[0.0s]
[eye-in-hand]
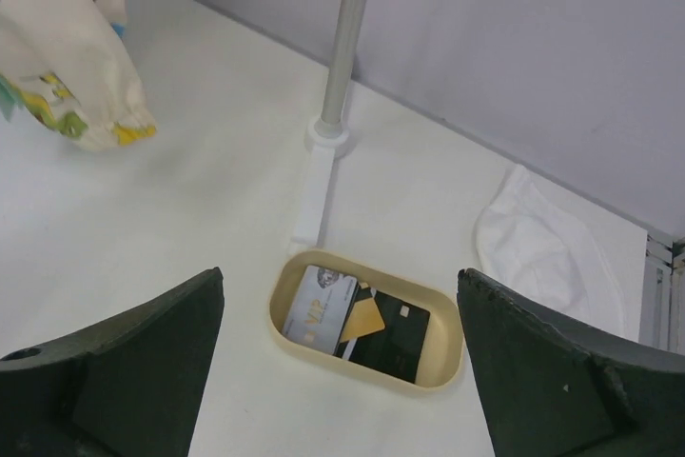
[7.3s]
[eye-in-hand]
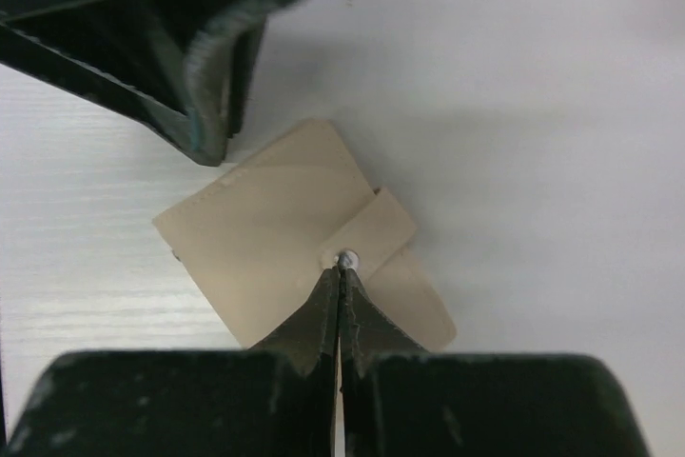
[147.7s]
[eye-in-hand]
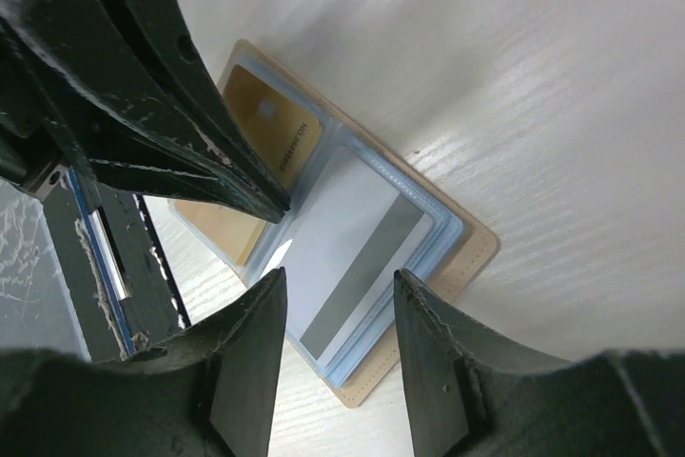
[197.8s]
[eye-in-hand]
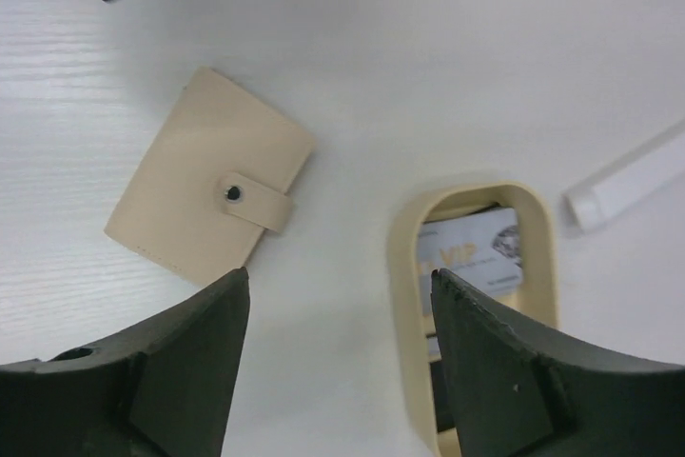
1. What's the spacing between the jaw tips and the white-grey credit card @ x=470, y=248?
151 mm
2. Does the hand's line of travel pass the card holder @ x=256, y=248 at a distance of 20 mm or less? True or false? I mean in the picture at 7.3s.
false
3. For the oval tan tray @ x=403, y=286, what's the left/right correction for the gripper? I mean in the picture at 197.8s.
right 39 mm
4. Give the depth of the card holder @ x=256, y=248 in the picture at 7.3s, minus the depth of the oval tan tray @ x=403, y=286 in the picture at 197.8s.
-95 mm
